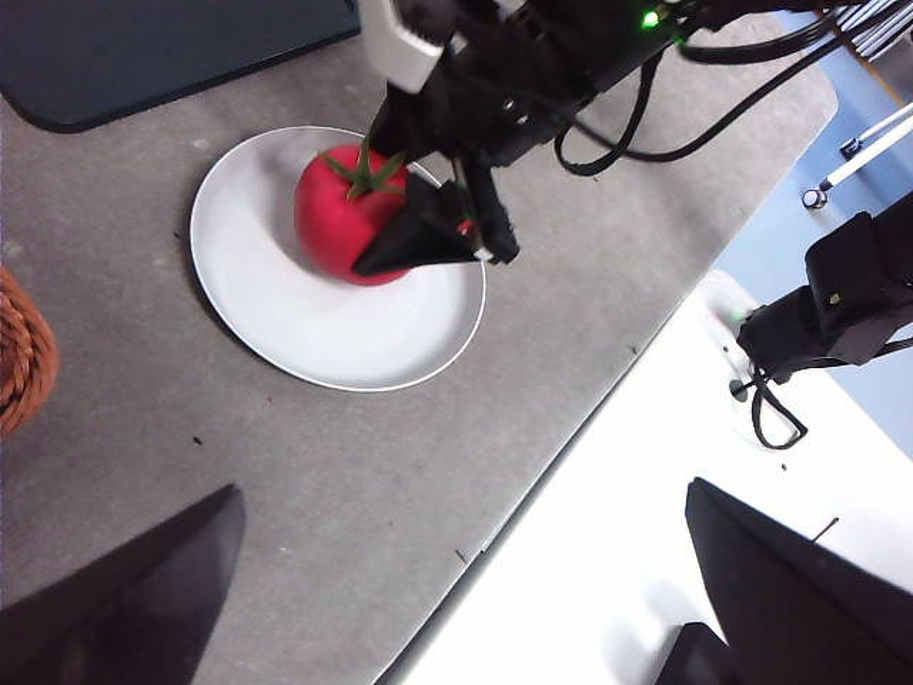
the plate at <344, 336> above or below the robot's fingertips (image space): above
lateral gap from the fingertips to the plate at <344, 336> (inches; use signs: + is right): -3.0
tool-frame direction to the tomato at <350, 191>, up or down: up
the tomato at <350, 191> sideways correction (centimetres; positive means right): -6.6
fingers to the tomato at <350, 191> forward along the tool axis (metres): 0.261
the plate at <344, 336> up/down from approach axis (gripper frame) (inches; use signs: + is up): -2.6
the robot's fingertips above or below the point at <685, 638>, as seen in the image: above
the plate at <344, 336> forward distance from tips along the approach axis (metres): 0.271
